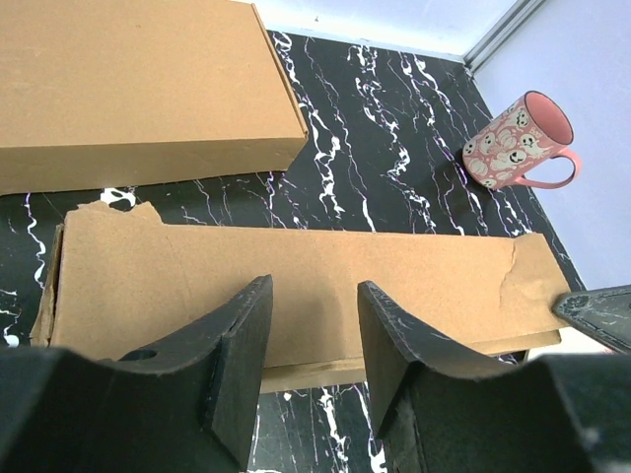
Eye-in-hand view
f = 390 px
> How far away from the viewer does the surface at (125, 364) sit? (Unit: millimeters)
About 68 millimeters.
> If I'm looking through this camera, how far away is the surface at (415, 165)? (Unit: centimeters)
Around 52.5 centimeters.
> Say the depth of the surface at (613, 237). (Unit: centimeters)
It's roughly 59.5 centimeters from the lens.
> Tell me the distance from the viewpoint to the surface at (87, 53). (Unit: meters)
About 0.309 meters from the camera.
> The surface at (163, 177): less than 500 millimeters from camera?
Yep.
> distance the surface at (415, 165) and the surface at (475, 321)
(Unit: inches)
Best guess: 14.2 inches.
